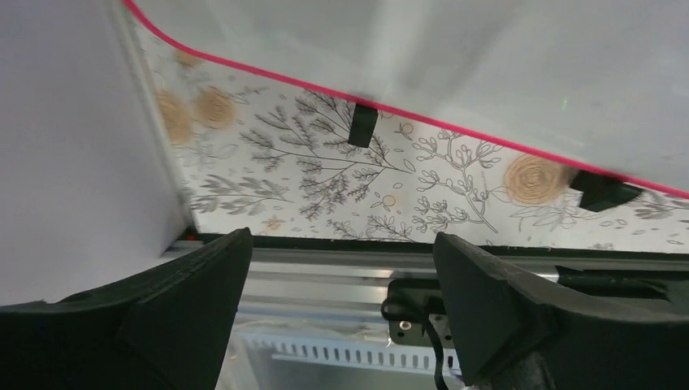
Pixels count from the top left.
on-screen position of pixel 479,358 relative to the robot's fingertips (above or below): Below
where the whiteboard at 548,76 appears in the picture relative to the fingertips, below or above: Above
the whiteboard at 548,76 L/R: Right
